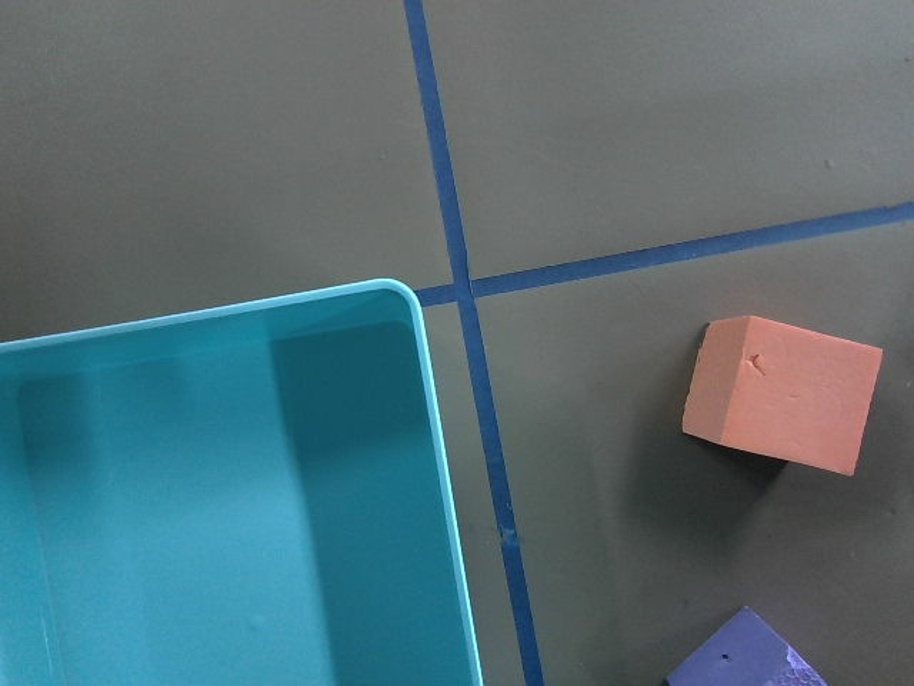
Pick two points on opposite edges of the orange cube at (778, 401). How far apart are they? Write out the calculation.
True size ≈ 6.0 cm
Edges: (765, 455), (797, 327)
Size in pixels = √((797 - 765)² + (455 - 327)²) = 132 px
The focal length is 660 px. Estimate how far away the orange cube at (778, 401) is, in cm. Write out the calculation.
Depth = focal length × true size / size in pixels = 660 × 6.0 / 132 = 30.0 cm
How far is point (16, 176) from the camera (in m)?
0.361
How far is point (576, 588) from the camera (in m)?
0.360
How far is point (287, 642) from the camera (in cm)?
35.8
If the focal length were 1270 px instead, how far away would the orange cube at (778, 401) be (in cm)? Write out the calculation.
Depth = focal length × true size / size in pixels = 1270 × 6.0 / 132 = 57.7 cm
